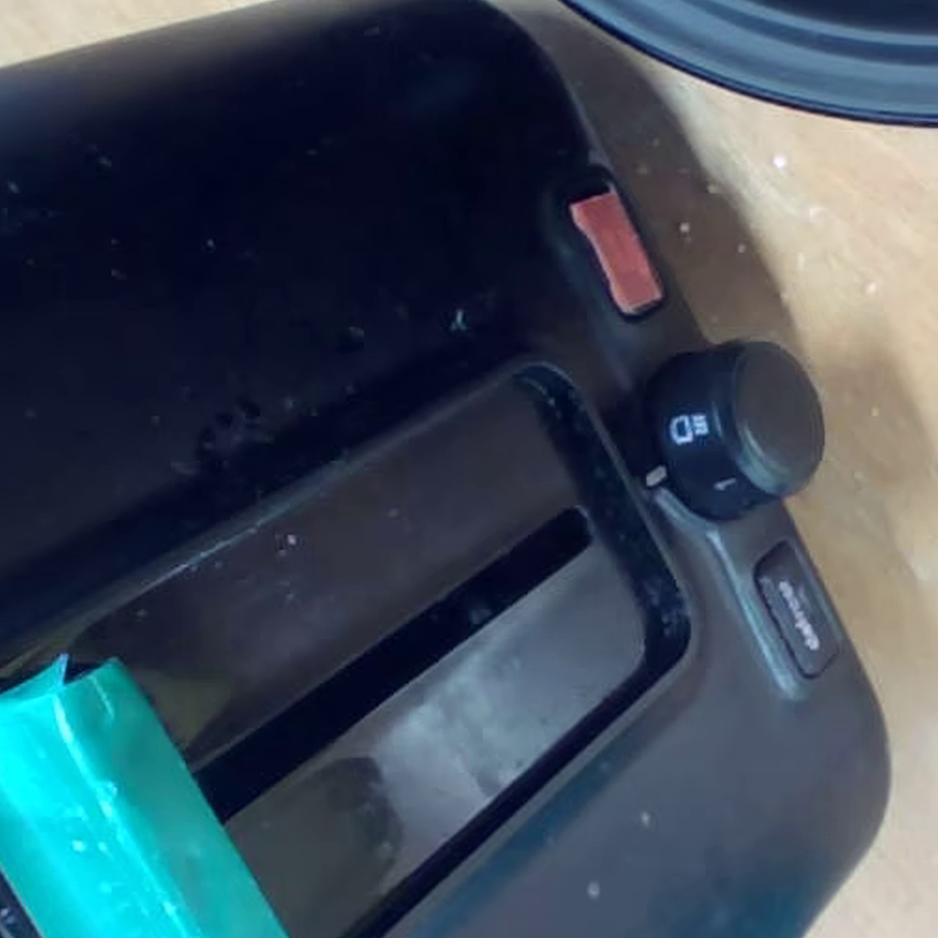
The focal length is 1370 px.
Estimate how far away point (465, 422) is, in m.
0.266
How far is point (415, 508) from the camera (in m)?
0.254
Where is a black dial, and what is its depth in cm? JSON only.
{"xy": [732, 402], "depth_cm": 29.0}
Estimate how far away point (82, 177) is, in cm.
22.6
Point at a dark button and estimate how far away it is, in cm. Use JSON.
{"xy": [782, 574], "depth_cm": 32.0}
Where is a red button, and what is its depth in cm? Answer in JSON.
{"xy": [600, 216], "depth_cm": 30.5}
